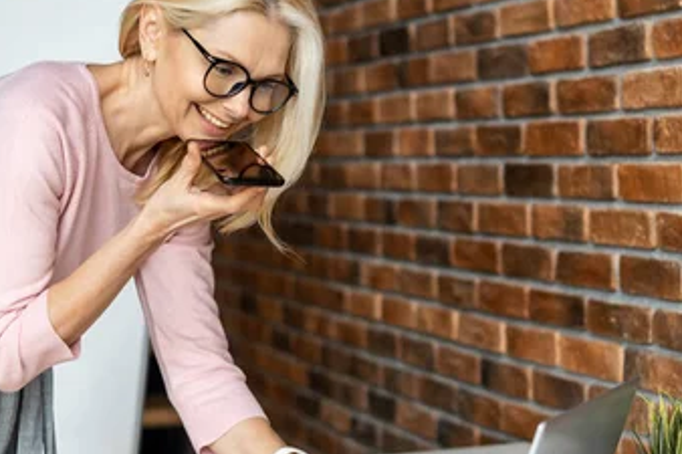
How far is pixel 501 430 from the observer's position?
2.59 meters

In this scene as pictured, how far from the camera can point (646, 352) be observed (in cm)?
214

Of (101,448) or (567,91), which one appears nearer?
(567,91)

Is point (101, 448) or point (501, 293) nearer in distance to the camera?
point (501, 293)

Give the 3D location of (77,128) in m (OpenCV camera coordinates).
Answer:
(-0.34, -0.13, 1.79)

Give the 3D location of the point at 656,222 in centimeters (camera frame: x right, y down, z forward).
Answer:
(48, -1, 209)

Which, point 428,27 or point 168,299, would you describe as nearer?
point 168,299

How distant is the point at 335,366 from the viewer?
11.3ft

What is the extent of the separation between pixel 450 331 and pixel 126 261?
1.29 meters

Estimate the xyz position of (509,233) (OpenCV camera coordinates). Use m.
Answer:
(0.31, 0.01, 2.56)

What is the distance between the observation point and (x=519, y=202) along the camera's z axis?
99.0 inches

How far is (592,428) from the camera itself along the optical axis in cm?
151

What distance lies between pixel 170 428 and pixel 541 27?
251 centimetres

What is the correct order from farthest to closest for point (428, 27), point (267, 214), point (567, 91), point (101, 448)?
point (101, 448)
point (428, 27)
point (567, 91)
point (267, 214)

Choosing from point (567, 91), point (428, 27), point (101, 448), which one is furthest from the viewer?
point (101, 448)

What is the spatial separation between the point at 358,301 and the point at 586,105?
113 cm

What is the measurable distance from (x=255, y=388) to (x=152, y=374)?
0.94 m

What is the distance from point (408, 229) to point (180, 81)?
1.30 meters

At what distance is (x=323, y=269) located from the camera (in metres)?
3.52

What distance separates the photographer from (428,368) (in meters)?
2.91

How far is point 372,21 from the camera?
318cm

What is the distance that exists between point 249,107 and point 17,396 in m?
0.56

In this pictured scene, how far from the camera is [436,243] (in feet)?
9.40
